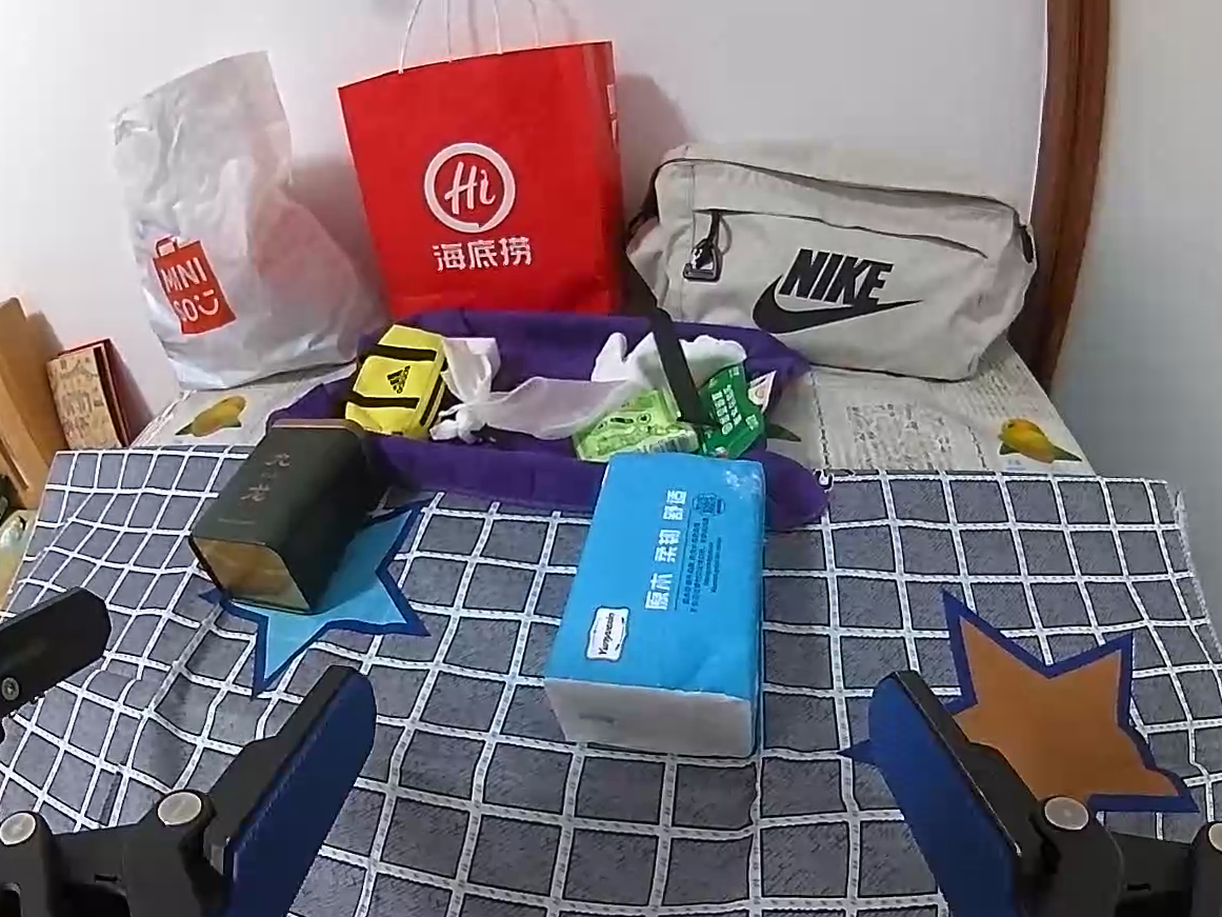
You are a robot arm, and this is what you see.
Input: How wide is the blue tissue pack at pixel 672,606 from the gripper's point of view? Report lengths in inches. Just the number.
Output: 3.4
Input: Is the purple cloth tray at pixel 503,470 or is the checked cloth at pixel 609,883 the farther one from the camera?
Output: purple cloth tray
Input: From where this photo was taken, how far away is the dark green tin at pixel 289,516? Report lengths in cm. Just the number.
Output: 34.3
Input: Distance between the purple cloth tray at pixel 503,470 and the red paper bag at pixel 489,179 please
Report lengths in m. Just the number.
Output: 0.277
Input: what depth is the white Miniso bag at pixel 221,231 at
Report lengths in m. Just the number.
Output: 0.458
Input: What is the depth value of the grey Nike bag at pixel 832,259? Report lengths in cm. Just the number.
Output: 49.1
